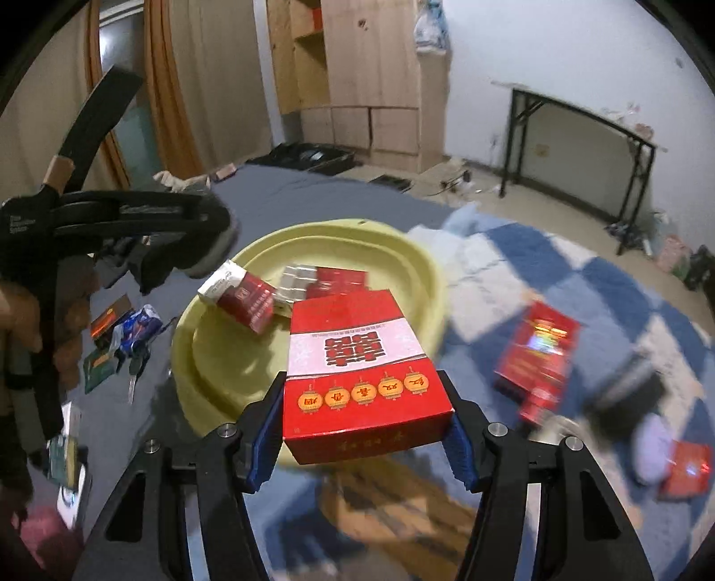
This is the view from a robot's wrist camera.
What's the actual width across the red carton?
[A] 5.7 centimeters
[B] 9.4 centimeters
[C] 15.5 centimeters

[A] 5.7 centimeters

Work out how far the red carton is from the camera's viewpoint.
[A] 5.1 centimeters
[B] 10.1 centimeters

[B] 10.1 centimeters

